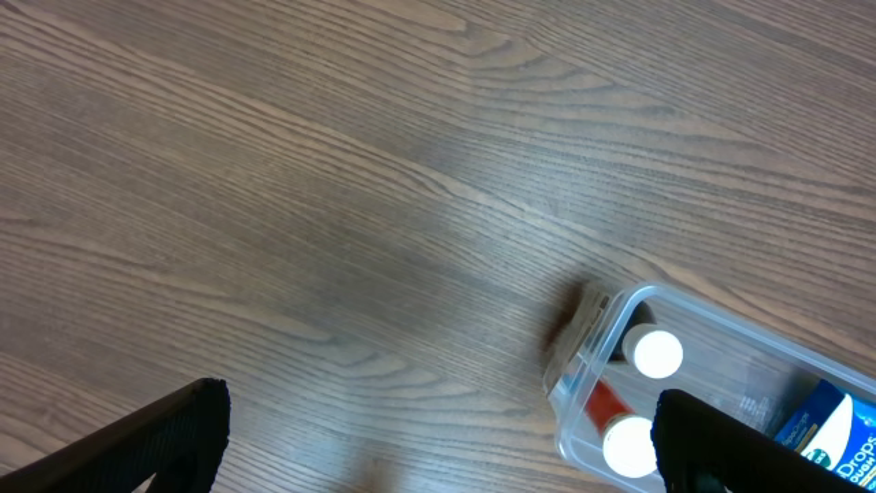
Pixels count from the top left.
**Question:** How far does the hand need to go straight ahead to be even with the container at (746, 370), in inches?
**Answer:** Roughly 9.0 inches

**Question:** How far should I advance the hand so its fingertips are level with the white cap at (652, 347), in inches?
**Answer:** Roughly 5.5 inches

**Question:** Operator question: is the white cap at (652, 347) on the right of the gripper?
**Answer:** Yes

